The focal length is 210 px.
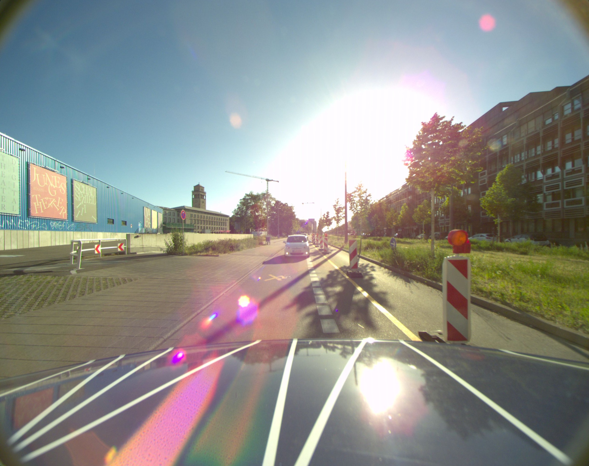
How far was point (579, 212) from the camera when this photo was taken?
2645cm

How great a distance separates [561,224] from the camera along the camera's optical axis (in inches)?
1152

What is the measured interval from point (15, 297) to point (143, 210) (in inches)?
1743

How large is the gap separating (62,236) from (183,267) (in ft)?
66.3

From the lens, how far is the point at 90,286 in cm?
612

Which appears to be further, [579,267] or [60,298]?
[579,267]

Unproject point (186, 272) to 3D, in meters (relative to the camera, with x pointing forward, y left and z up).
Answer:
(8.28, 4.38, -1.50)

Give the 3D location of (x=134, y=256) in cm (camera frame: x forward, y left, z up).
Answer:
(1504, 1171, -150)

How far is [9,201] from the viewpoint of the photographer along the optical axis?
14732mm

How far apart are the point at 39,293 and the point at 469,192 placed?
59910 mm

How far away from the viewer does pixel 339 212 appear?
95.3 feet

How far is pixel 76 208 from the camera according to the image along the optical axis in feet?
71.1

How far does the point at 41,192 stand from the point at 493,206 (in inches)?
1491

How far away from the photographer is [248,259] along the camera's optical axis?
12.7 metres

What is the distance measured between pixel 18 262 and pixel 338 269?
16.5 m

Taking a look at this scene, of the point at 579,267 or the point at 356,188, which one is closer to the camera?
the point at 579,267

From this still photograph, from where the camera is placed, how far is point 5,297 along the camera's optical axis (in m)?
4.94

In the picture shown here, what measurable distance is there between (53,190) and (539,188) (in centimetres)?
5996

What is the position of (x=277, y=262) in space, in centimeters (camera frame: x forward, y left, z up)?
(1233, 107, -160)

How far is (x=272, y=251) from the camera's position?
704 inches

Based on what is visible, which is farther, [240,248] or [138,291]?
[240,248]

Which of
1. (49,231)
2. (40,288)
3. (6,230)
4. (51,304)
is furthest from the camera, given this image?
(49,231)

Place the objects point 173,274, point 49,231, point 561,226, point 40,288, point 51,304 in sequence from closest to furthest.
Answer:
point 51,304, point 40,288, point 173,274, point 49,231, point 561,226
